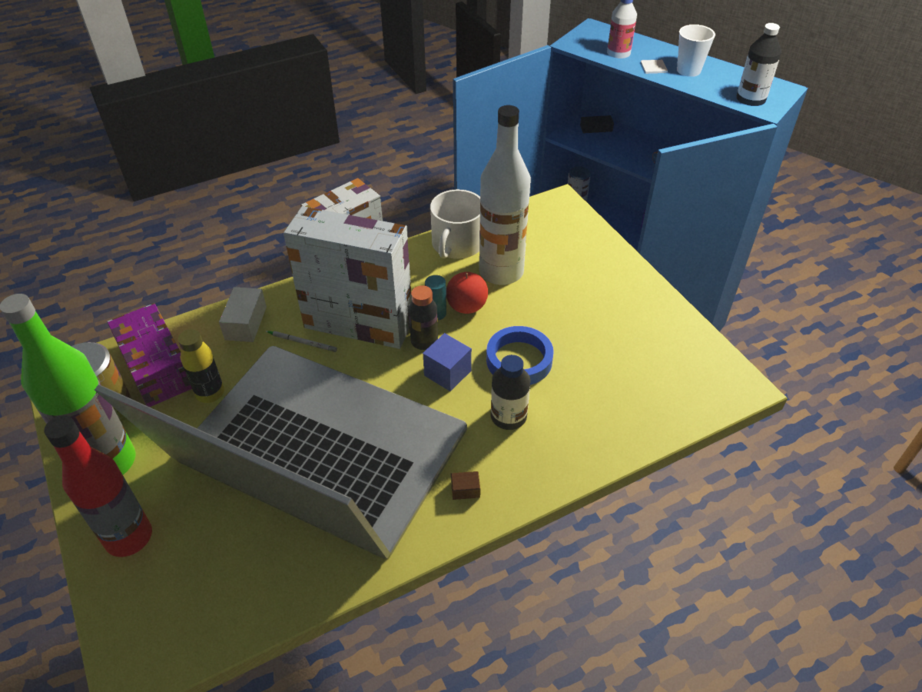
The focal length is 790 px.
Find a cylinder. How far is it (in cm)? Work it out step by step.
Pixel: (438, 294)
Edge pixels: (432, 275), (446, 313)
Apparent span = sqrt((446 - 432)^2 + (313 - 275)^2) = 40 px
True span ≈ 6.6 cm
Depth = focal length * true span / apparent span = 790 * 6.6 / 40 = 130.3 cm
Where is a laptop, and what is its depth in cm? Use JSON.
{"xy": [316, 444], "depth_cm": 108.7}
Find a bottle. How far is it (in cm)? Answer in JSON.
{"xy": [200, 367], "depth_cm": 109.7}
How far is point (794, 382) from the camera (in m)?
2.37
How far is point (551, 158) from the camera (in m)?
2.36
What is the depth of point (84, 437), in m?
0.99
